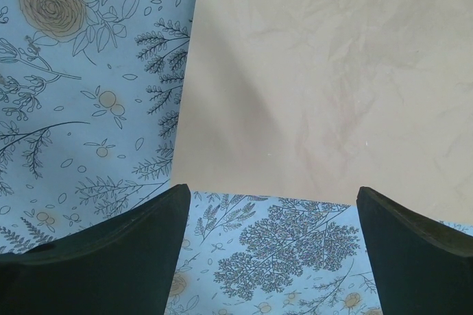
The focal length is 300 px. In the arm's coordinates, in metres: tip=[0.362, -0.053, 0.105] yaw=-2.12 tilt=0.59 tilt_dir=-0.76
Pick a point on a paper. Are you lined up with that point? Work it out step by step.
Paper: pixel (385, 88)
Where the gripper would land: (259, 142)
Gap right in the picture ≈ 0.102 m
Gap up in the picture ≈ 0.042 m
Picture right, in the arm's axes = (cos(yaw), sin(yaw)) = (cos(-2.12), sin(-2.12)) = (-0.522, -0.853)
Picture up, in the arm's axes = (-sin(yaw), cos(yaw)) = (0.853, -0.522)
Move = gap right × picture right + gap up × picture up = 0.102 × (-0.522, -0.853) + 0.042 × (0.853, -0.522) = (-0.017, -0.109) m
Goal = tip + move = (0.362, -0.053) + (-0.017, -0.109) = (0.345, -0.162) m
Distance to move = √((-0.017)² + (-0.109)²) = 0.110 m
Lined up (within 0.02 m)? 0.110 ≥ 0.02, so no
